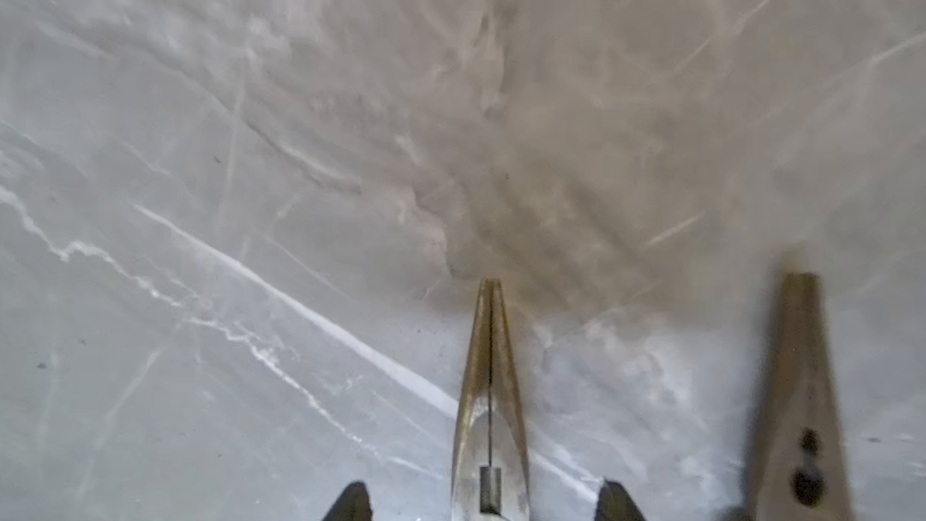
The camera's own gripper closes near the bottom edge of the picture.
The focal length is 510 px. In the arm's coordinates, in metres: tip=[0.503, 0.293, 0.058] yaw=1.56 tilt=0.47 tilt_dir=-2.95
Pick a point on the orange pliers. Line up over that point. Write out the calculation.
Orange pliers: at (488, 396)
Going straight down, the gripper lands at: (489, 443)
Offset right in the image ~ 0.000 m
Offset up in the image ~ 0.011 m
Image right, in the arm's axes = (cos(yaw), sin(yaw)) = (cos(1.56), sin(1.56)) = (0.011, 1.000)
Image up, in the arm's axes = (-sin(yaw), cos(yaw)) = (-1.000, 0.011)
Move = offset right * image right + offset up * image up = 0.000 * (0.011, 1.000) + 0.011 * (-1.000, 0.011) = (-0.011, 0.000) m
New position = tip + move = (0.503, 0.293) + (-0.011, 0.000) = (0.492, 0.293) m
Length of the move = sqrt((-0.011)**2 + 0.000**2) = 0.011 m
Already lined up (within 0.02 m)? 0.011 < 0.02, so yes
